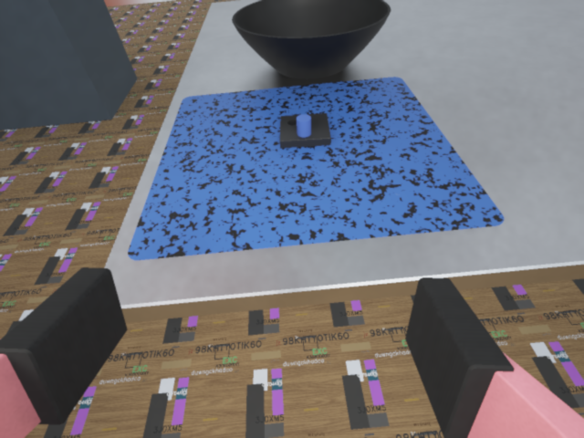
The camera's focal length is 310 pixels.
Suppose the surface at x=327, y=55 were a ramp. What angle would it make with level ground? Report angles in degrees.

around 54 degrees

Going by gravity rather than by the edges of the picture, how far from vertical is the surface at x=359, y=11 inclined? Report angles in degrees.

around 34 degrees

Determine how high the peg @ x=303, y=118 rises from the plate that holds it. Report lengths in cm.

around 2 cm

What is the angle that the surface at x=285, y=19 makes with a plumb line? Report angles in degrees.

around 37 degrees

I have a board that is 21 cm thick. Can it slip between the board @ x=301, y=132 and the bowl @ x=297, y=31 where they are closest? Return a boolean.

false

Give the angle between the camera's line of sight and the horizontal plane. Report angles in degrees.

around 47 degrees

